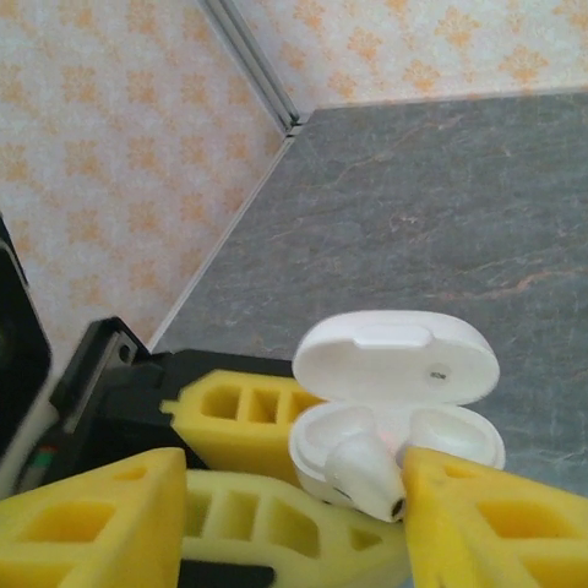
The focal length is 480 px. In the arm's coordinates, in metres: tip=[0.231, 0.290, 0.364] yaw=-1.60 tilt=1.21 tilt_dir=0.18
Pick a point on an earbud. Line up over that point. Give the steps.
Earbud: at (363, 471)
Going straight down, the gripper lands at: (317, 484)
Offset right in the picture ≈ 0.011 m
Offset up in the picture ≈ -0.001 m
Picture right, in the arm's axes = (cos(yaw), sin(yaw)) = (cos(-1.60), sin(-1.60)) = (-0.029, -1.000)
Picture up, in the arm's axes = (-sin(yaw), cos(yaw)) = (1.000, -0.029)
Move = offset right × picture right + offset up × picture up = 0.011 × (-0.029, -1.000) + (-0.001) × (1.000, -0.029) = (-0.001, -0.011) m
New position = tip + move = (0.231, 0.290) + (-0.001, -0.011) = (0.230, 0.279) m
Length of the move = √((-0.001)² + (-0.011)²) = 0.011 m
Lined up already (within 0.02 m)? 0.011 < 0.02, so yes
